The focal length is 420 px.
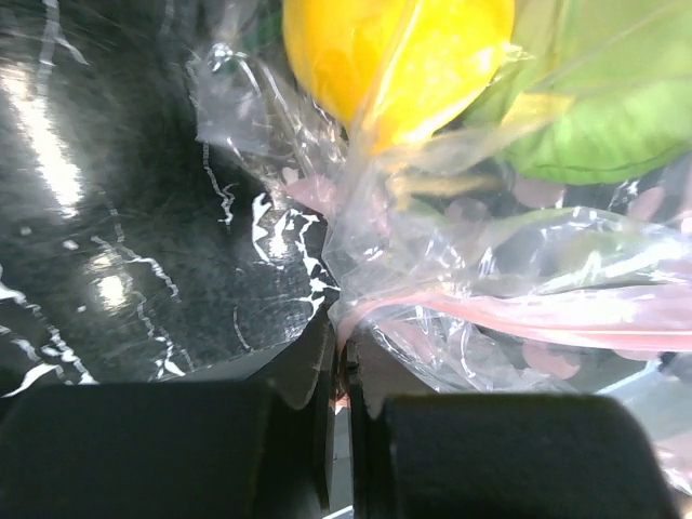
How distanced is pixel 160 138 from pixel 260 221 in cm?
5.3

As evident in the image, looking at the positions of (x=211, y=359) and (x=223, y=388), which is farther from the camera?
(x=211, y=359)

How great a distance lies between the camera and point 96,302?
0.595 ft

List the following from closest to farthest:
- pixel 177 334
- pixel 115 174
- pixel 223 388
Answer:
pixel 223 388
pixel 115 174
pixel 177 334

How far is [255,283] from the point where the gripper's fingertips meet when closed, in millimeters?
72

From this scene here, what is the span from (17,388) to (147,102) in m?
0.149

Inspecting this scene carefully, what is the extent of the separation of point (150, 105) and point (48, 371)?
12.7 centimetres

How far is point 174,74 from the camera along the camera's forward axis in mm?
155

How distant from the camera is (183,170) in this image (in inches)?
6.74

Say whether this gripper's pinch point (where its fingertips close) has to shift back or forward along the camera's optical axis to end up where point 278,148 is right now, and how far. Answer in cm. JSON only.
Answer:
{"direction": "forward", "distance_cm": 3.1}

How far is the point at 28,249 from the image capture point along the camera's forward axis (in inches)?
6.39

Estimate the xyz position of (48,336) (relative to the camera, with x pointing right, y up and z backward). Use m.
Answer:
(-0.129, -0.032, -0.180)

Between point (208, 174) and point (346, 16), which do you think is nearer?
point (346, 16)

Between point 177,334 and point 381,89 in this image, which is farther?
point 177,334

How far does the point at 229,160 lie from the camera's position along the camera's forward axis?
176mm

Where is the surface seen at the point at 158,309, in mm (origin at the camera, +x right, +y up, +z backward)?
(-87, -21, -193)

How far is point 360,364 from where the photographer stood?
0.094 metres

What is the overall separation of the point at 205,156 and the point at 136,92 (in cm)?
3.3

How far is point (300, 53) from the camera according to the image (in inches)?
5.87

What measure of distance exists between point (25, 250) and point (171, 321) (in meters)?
0.064

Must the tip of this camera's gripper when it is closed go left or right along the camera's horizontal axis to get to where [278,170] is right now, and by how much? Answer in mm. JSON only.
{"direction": "left", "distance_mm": 28}

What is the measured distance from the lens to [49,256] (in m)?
0.166

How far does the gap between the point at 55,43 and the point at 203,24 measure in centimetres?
4.9

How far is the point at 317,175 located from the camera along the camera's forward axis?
0.614ft

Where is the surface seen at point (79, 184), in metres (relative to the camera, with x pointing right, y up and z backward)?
(-0.102, 0.030, -0.159)

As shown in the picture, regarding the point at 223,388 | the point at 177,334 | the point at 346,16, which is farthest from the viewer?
the point at 177,334

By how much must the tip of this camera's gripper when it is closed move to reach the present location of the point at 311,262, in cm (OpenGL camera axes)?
(-1.6, 2.0, -6.4)
